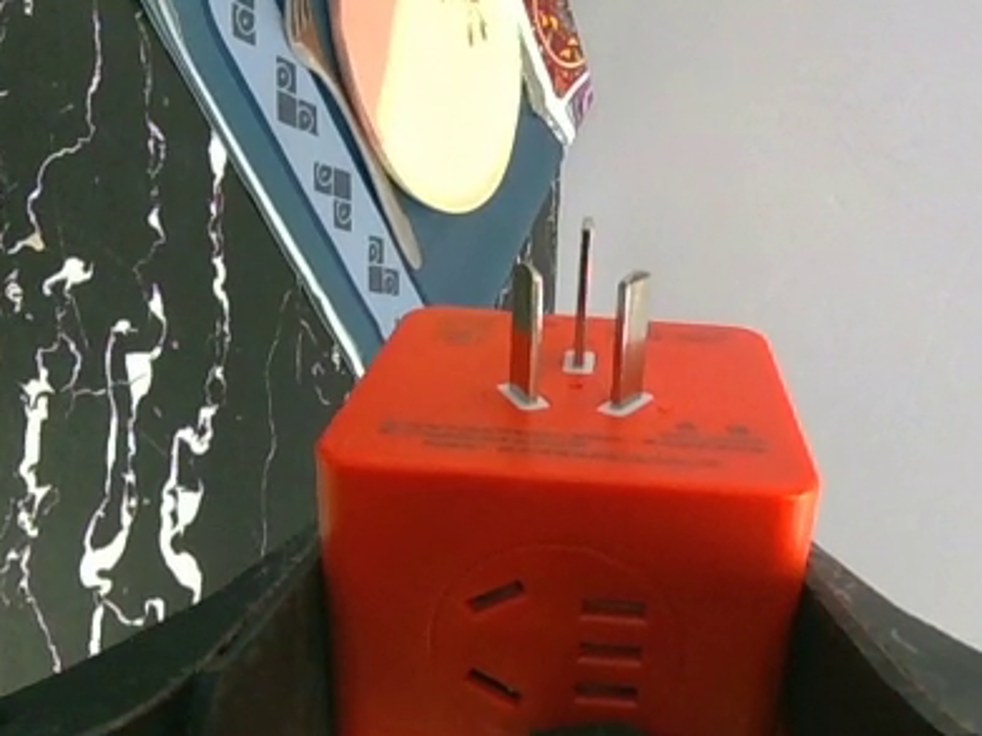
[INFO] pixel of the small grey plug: No small grey plug in view.
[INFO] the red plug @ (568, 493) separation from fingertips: 41 mm.
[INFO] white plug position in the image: Not in frame.
